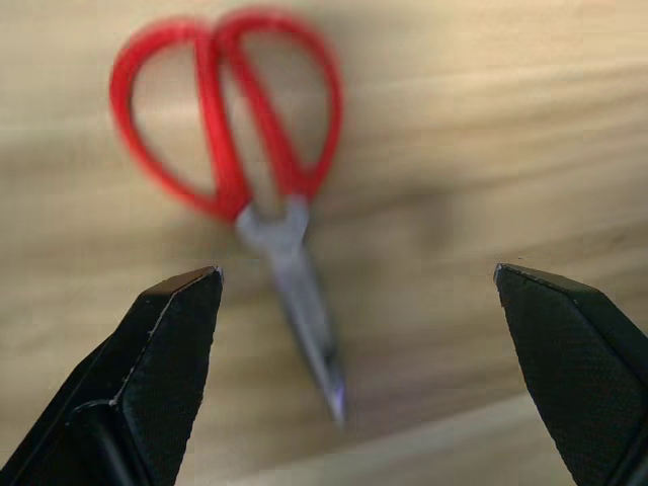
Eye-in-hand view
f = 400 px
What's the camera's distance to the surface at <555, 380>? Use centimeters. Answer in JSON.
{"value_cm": 7.8}
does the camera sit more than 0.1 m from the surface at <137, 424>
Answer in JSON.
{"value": false}
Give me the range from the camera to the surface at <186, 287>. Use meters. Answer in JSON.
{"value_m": 0.082}
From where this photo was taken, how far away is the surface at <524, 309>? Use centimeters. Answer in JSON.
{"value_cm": 9.1}
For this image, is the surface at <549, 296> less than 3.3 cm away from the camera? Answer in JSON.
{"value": false}
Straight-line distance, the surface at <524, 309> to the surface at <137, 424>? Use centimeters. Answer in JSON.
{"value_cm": 8.2}
